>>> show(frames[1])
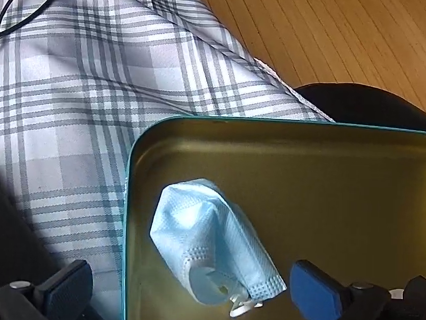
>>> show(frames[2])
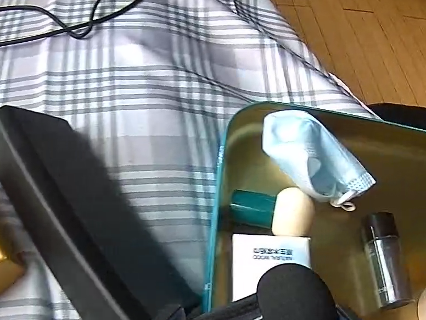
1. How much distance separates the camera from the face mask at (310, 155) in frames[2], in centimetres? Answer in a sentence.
The face mask at (310, 155) in frames[2] appears at a camera distance of 26.0 centimetres.
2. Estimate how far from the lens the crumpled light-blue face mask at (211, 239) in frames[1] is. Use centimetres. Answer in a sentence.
Measured from the camera, the crumpled light-blue face mask at (211, 239) in frames[1] is 19.2 centimetres away.
